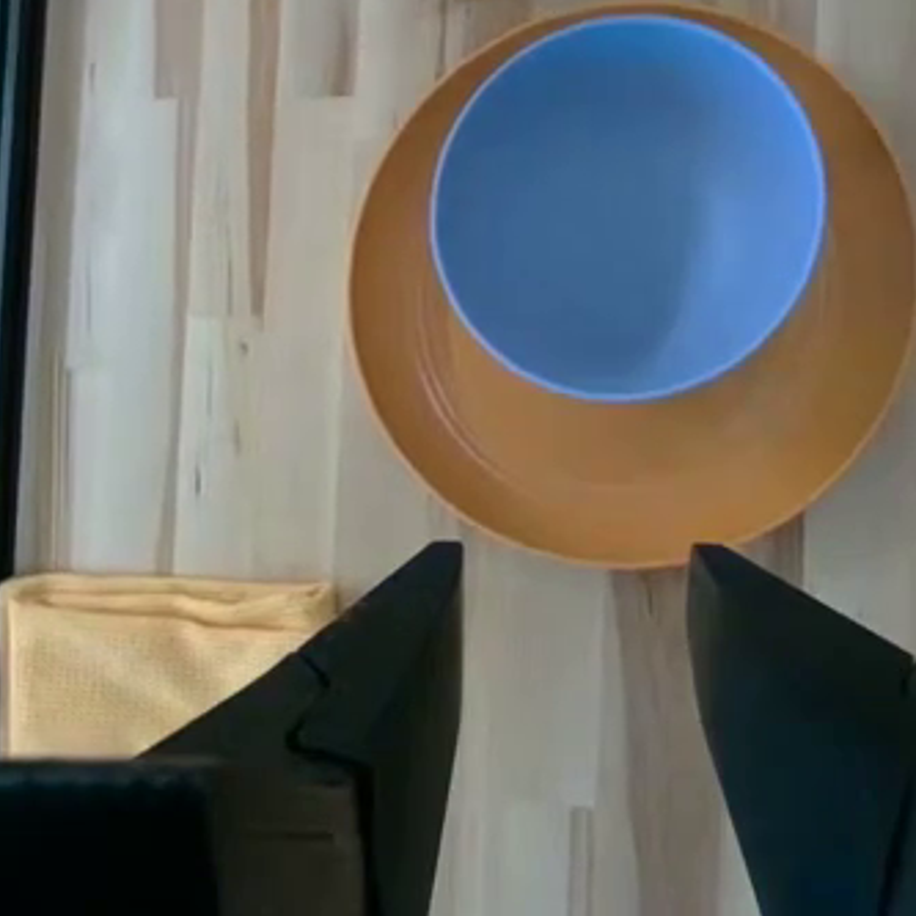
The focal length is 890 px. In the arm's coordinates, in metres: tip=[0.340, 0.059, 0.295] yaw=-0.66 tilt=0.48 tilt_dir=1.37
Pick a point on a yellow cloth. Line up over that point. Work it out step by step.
Yellow cloth: pixel (127, 650)
Where the gripper would land: (688, 530)
Offset right in the image ≈ -0.273 m
Offset up in the image ≈ -0.060 m
Image right, in the arm's axes = (cos(yaw), sin(yaw)) = (cos(-0.66), sin(-0.66)) = (0.790, -0.613)
Image up, in the arm's axes = (-sin(yaw), cos(yaw)) = (0.613, 0.790)
Move = offset right * image right + offset up * image up = -0.273 * (0.790, -0.613) + (-0.060) * (0.613, 0.790) = (-0.252, 0.120) m
Goal = tip + move = (0.340, 0.059) + (-0.252, 0.120) = (0.088, 0.179) m
Distance to move = sqrt((-0.252)^2 + 0.120^2) = 0.279 m
Already lined up (within 0.02 m)? 0.279 >= 0.02, so no
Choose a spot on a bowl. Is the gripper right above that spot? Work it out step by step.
Bowl: pixel (628, 191)
Where the gripper would land: (688, 530)
Offset right in the image ≈ -0.021 m
Offset up in the image ≈ 0.147 m
Image right, in the arm's axes = (cos(yaw), sin(yaw)) = (cos(-0.66), sin(-0.66)) = (0.790, -0.613)
Image up, in the arm's axes = (-sin(yaw), cos(yaw)) = (0.613, 0.790)
Move = offset right * image right + offset up * image up = -0.021 * (0.790, -0.613) + 0.147 * (0.613, 0.790) = (0.074, 0.129) m
Goal = tip + move = (0.340, 0.059) + (0.074, 0.129) = (0.414, 0.188) m
Distance to move = sqrt(0.074^2 + 0.129^2) = 0.149 m
Lined up (within 0.02 m)? 0.149 >= 0.02, so no
